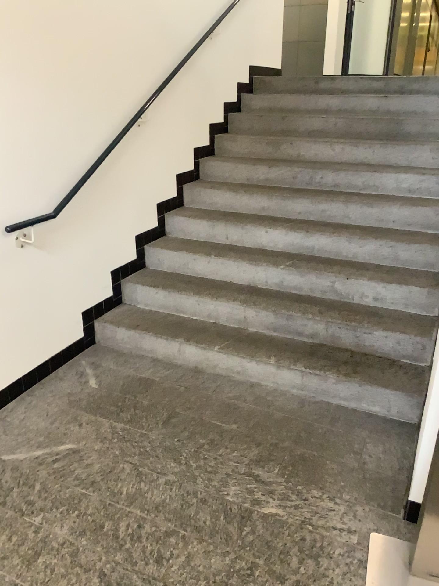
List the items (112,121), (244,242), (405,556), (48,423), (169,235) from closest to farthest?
1. (405,556)
2. (48,423)
3. (112,121)
4. (244,242)
5. (169,235)

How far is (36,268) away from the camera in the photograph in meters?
2.51

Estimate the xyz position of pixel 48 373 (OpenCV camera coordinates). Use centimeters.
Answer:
(-94, 48, 269)

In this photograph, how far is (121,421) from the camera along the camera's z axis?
2346mm

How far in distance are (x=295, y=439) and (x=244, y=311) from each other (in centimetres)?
90

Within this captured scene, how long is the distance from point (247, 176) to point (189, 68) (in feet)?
2.96

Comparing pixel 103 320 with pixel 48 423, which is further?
pixel 103 320

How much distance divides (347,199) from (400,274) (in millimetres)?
781

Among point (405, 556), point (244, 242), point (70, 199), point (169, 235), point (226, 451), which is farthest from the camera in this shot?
point (169, 235)

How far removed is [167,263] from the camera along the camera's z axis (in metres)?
3.29

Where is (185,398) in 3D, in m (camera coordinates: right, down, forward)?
(-0.17, 0.58, 2.53)

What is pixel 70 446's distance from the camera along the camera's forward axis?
217 centimetres

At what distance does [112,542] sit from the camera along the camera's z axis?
1.72m

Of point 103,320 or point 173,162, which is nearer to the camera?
point 103,320

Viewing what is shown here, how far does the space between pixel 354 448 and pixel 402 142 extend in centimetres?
252

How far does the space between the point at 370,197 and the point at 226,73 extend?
186cm

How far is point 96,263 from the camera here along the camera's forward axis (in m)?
2.99

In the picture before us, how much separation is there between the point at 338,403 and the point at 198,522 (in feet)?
3.24

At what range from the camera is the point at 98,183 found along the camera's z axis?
286 cm

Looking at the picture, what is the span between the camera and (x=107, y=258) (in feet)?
10.2

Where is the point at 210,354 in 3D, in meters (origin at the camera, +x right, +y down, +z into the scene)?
(-0.05, 0.38, 2.73)

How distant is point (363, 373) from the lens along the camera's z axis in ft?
8.17

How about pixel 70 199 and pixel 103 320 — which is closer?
pixel 70 199
